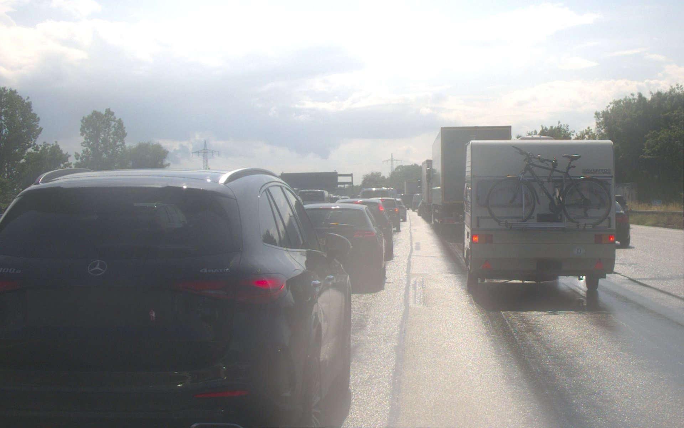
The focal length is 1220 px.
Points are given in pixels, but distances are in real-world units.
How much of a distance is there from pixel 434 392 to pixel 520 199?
348 inches

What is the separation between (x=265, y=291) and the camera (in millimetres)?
5427

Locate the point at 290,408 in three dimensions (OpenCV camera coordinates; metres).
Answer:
(-0.22, 0.89, 5.48)

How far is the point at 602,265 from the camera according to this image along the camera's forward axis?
17.8m

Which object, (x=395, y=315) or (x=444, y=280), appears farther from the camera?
(x=444, y=280)

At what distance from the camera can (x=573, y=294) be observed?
17.8 m

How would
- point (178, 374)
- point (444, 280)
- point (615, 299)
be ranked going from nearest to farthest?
point (178, 374)
point (615, 299)
point (444, 280)

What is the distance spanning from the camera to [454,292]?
1941 cm

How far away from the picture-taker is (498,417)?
27.8 ft

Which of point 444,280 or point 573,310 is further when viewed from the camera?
point 444,280

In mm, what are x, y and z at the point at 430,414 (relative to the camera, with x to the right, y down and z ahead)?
(636, 1420, 8531)

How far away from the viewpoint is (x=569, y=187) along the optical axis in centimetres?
1788

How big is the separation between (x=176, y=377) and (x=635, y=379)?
227 inches

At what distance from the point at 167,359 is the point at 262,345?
0.44m

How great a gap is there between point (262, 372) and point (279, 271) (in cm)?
47

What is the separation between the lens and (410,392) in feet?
30.2

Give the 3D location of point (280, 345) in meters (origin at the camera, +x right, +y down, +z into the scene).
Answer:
(-0.26, 0.60, 5.42)

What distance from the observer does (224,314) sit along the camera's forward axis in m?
5.44

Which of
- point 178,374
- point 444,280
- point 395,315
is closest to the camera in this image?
point 178,374

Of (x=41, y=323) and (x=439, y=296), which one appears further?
(x=439, y=296)

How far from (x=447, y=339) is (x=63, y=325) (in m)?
8.04

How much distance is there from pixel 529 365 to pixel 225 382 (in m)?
13.0

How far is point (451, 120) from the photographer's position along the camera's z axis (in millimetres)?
44096
